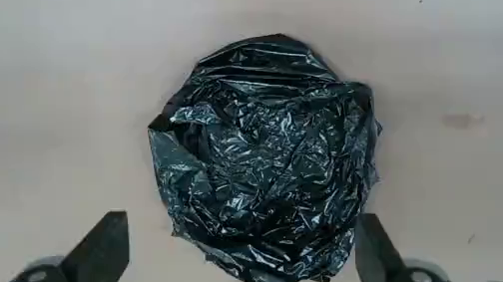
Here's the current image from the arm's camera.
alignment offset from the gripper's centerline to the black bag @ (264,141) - right by 0.1 centimeters, down by 7.2 centimeters
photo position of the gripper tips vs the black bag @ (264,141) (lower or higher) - lower
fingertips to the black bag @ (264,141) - 42.2 centimeters
